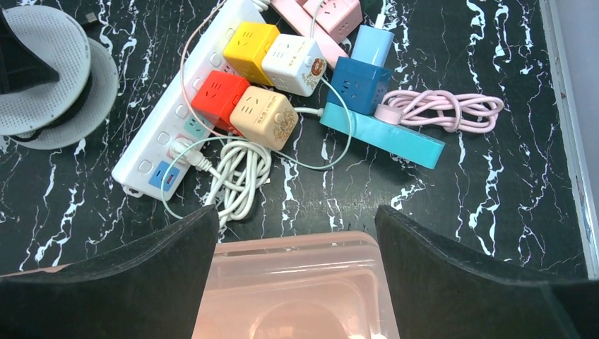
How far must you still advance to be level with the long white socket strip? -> approx. 17.3 cm
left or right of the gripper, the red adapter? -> left
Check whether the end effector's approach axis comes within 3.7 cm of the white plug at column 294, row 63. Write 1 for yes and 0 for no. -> 0
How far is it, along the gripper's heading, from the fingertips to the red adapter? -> approx. 24.8 cm
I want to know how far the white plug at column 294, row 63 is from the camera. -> approx. 36.9 cm
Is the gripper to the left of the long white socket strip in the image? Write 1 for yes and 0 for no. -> 0
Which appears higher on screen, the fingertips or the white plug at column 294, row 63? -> the white plug at column 294, row 63
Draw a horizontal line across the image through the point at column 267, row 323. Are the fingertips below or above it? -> above
